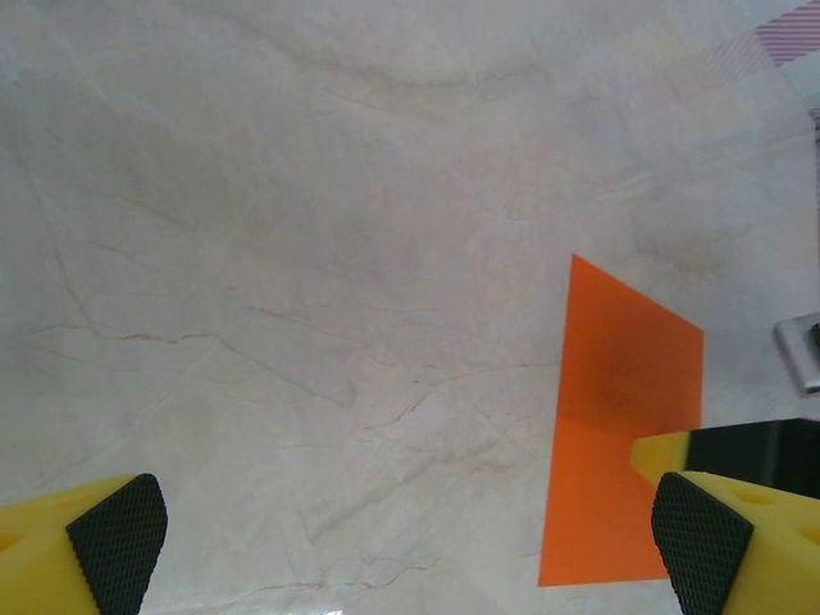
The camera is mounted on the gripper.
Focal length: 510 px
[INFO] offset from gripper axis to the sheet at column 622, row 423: Right by 6 in; down by 5 in
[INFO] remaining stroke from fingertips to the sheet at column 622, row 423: 8 in
